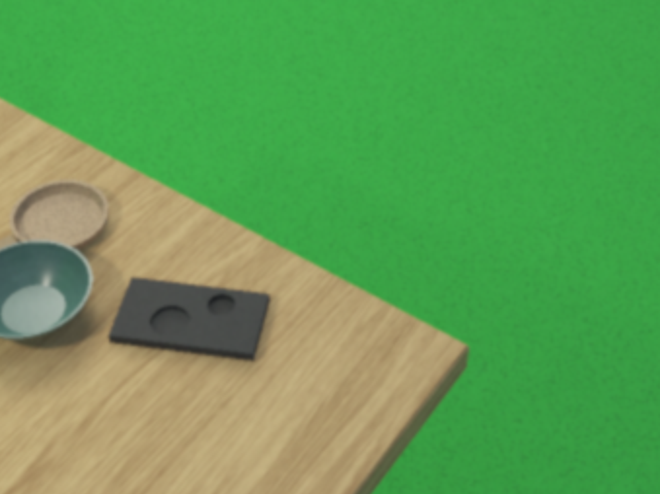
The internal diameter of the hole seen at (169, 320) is 3 centimeters.
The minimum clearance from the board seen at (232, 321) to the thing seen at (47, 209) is 5 centimeters.
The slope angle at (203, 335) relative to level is 0°.
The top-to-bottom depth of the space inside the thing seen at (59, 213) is 1 centimeter.
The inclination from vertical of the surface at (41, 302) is 90°.
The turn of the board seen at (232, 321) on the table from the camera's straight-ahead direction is 80°.
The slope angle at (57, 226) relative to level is 0°.
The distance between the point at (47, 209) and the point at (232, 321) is 21 centimeters.
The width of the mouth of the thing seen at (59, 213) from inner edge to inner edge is 7 centimeters.
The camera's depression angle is 47°.
